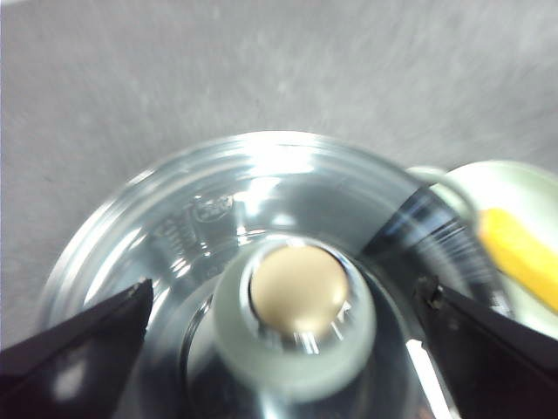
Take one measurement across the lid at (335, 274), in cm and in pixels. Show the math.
True size ≈ 24.0 cm
Opposite edges: (51, 274), (495, 274)
Size in the image = 495 − 51 = 444 px
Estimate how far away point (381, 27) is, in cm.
54.2
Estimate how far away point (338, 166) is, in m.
0.259
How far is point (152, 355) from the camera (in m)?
0.253
